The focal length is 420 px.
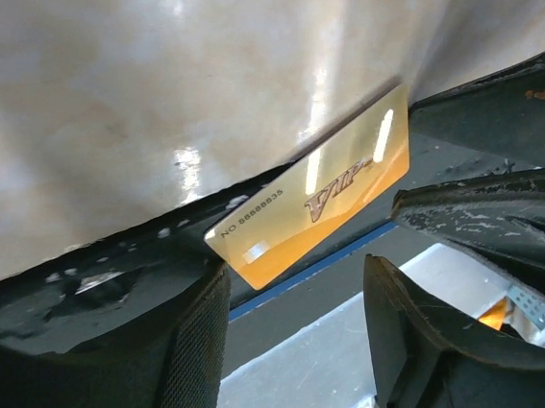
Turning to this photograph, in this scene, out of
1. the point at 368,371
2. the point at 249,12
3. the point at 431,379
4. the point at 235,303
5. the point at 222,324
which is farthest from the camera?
the point at 368,371

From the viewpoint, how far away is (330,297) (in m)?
0.217

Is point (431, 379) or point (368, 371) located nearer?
point (431, 379)

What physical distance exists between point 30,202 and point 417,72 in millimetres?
123

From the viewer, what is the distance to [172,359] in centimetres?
7.4

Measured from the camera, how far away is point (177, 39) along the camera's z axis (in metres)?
0.088

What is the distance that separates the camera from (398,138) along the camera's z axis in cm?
16.0

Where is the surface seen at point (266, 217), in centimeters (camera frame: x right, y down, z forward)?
(-0.2, 0.5, 14.3)

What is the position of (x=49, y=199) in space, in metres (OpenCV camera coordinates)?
(-0.050, -0.001, 0.096)

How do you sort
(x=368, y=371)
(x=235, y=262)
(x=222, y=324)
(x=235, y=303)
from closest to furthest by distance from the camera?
(x=222, y=324) → (x=235, y=262) → (x=235, y=303) → (x=368, y=371)

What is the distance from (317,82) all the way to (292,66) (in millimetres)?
12

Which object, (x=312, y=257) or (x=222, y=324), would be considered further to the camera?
(x=312, y=257)

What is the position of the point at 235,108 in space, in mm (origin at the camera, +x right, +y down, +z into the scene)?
(-9, -25, 109)

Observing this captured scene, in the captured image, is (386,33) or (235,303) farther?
(235,303)

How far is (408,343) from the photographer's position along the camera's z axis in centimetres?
8.6

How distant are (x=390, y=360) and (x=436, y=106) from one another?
9.4 cm

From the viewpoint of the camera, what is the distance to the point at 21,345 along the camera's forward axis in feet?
0.393

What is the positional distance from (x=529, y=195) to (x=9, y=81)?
12.2 cm

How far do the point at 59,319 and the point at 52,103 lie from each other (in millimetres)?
68

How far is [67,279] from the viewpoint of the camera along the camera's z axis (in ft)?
0.372

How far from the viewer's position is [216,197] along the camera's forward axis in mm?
128

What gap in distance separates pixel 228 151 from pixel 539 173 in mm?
87

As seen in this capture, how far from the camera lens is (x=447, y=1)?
0.127 meters
